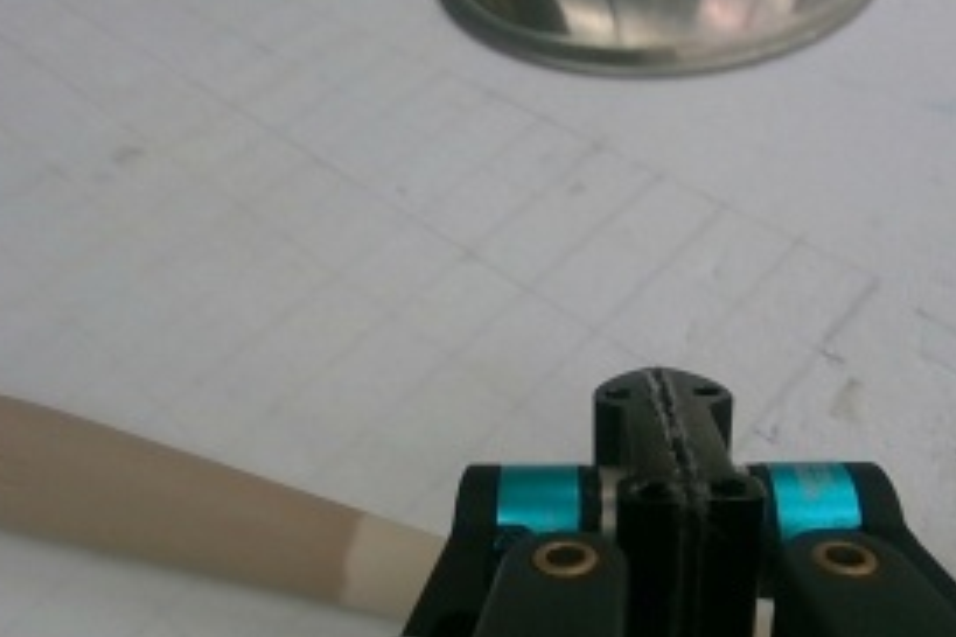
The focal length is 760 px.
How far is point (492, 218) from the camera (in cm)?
18.3
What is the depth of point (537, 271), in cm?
17.1
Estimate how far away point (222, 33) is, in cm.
24.2
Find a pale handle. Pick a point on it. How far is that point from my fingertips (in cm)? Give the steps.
Where the fingertips would meet: pixel (637, 453), depth ≈ 11.2 cm
Pale handle: pixel (99, 491), depth ≈ 13.3 cm
Ahead = object depth − fingertip depth = 13.3 − 11.2 = 2.1 cm
Right of the fingertips ≈ -9.3 cm
Down from the fingertips ≈ 0.8 cm
Straight-line distance = √(ahead² + right² + down²) = √(2.1² + (-9.3)² + 0.8²) = 9.6 cm
